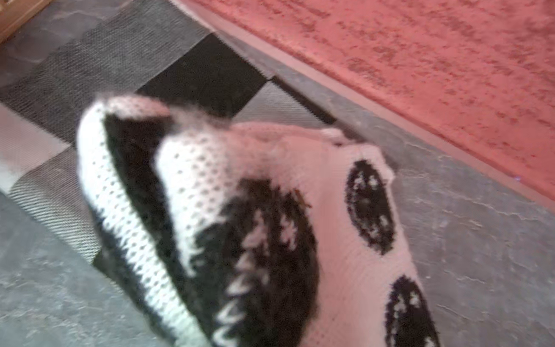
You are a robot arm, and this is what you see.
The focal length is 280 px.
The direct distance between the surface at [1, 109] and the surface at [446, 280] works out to 0.409 metres.
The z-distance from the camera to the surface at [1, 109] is 0.217 metres.
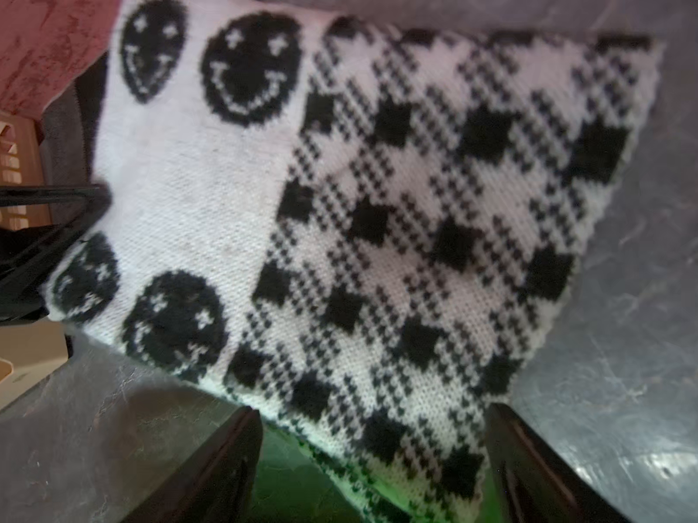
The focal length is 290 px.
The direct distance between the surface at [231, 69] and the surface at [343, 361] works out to 0.165 metres.
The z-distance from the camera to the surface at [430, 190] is 0.134 metres.
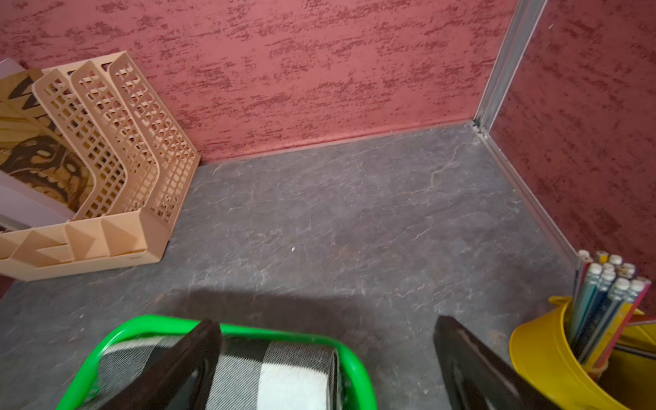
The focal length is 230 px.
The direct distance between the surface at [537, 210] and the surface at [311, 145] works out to 0.530 metres.
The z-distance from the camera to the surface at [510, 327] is 0.334 metres.
